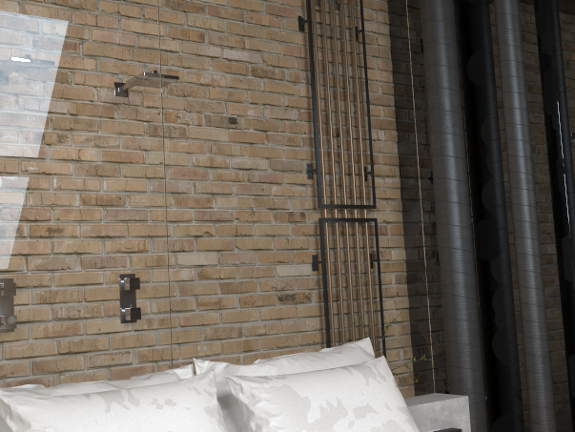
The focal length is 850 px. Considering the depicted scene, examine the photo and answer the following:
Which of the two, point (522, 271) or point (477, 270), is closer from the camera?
point (522, 271)

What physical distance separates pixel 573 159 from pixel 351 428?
89.4 inches

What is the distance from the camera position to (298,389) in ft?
9.64

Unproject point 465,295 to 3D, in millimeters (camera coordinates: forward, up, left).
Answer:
(4812, -449, -1014)

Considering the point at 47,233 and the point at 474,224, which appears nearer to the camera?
the point at 47,233

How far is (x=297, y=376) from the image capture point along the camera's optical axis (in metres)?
3.01

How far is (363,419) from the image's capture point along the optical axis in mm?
2987

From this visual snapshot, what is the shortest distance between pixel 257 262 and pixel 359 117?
909 mm

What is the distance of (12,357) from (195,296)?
2.43 ft

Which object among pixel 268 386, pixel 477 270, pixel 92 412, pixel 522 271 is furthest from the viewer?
pixel 477 270

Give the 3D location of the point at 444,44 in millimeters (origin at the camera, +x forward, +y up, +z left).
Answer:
(4931, 1008, -924)

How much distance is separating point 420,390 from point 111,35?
84.6 inches

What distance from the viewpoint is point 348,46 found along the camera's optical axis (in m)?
3.96

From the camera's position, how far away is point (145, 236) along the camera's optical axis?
3237 millimetres

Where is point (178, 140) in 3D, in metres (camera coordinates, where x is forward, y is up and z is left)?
(3.37, 0.30, 0.43)

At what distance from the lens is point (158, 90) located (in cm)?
333

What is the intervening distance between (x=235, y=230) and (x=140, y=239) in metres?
0.43

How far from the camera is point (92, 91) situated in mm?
3168

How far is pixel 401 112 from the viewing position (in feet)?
13.5

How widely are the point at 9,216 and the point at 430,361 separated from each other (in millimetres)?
2119

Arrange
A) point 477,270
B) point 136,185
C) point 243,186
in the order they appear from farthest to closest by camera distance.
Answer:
point 477,270 → point 243,186 → point 136,185

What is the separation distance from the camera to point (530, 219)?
445 cm

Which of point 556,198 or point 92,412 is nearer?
point 92,412
